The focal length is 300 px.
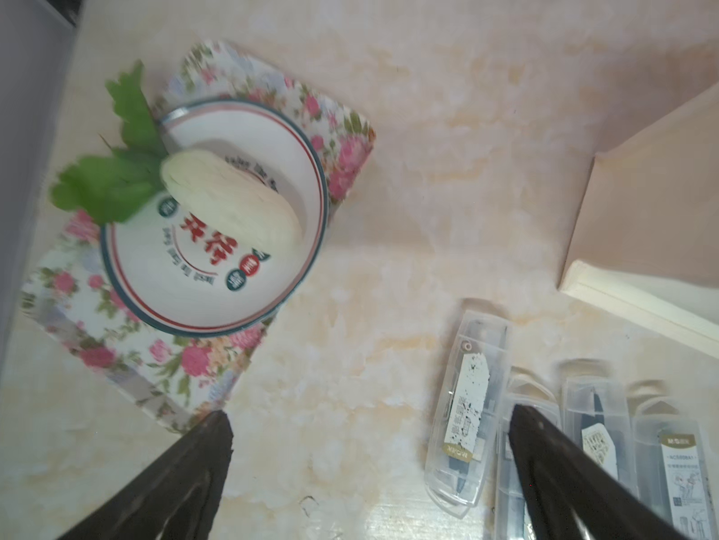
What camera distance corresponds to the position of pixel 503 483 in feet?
0.741

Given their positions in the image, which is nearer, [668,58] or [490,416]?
[490,416]

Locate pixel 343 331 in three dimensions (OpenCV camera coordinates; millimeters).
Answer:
(-13, 49, 262)

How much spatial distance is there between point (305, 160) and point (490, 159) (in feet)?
0.549

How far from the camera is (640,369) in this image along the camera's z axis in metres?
0.238

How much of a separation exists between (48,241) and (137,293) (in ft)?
0.410

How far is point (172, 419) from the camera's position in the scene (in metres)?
0.251

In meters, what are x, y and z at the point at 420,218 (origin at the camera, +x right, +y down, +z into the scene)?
(0.056, -0.044, 0.269)

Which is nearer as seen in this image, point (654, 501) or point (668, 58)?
point (654, 501)

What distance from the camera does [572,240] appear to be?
255 mm

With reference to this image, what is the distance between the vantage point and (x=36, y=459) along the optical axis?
0.268 meters

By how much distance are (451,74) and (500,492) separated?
339mm

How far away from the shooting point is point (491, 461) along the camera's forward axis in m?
0.238

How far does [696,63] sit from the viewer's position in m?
0.268

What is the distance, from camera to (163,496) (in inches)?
2.76

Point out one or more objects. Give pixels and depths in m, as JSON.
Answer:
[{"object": "floral tray", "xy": [193, 365], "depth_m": 0.265}]

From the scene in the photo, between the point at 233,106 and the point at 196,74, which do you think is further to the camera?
the point at 196,74

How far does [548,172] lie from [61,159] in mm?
474
